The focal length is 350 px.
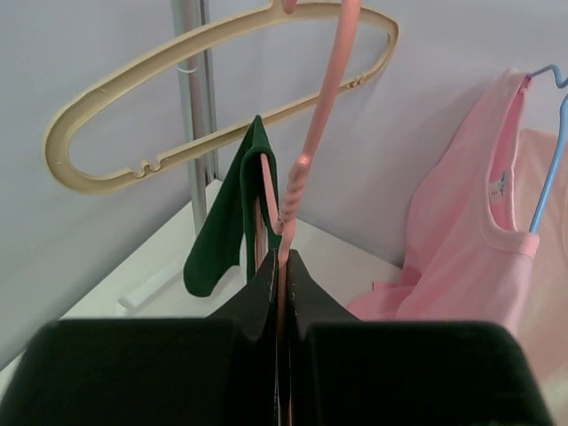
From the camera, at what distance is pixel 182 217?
0.745 metres

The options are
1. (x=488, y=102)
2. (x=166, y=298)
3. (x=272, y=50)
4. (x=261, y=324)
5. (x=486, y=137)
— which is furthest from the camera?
(x=166, y=298)

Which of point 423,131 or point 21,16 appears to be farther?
point 423,131

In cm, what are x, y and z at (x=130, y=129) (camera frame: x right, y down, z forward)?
(-25.7, -14.3, 56.8)

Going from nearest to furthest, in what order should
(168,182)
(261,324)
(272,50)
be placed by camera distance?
(261,324) → (272,50) → (168,182)

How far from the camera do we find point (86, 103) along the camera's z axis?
23.4 centimetres

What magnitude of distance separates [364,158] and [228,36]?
377 millimetres

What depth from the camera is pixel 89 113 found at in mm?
238

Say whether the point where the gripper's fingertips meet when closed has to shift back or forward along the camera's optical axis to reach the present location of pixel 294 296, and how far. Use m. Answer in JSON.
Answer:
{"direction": "back", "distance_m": 0.056}

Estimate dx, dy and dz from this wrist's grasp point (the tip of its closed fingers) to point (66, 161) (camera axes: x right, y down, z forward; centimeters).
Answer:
(-15.2, -5.6, 9.0)

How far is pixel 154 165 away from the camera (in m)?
0.295

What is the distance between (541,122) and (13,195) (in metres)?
0.679

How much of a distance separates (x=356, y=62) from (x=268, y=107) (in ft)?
0.627

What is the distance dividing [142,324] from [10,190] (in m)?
0.516

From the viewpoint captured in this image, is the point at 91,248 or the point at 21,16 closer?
the point at 21,16

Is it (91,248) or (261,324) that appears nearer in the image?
(261,324)

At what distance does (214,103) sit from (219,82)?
51mm

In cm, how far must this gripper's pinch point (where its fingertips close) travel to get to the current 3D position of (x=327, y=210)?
59.0

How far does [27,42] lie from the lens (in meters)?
0.378

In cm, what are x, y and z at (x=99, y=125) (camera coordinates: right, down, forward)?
(-27.7, -13.4, 51.0)

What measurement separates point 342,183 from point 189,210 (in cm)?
33.7

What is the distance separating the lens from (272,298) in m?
0.094

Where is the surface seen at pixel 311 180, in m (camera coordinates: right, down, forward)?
(0.048, -0.071, 0.699)

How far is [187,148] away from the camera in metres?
0.320

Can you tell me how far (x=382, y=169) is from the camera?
1.972ft

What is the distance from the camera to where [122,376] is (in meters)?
0.031

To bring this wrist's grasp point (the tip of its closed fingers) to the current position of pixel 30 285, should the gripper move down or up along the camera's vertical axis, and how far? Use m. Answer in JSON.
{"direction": "down", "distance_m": 0.087}
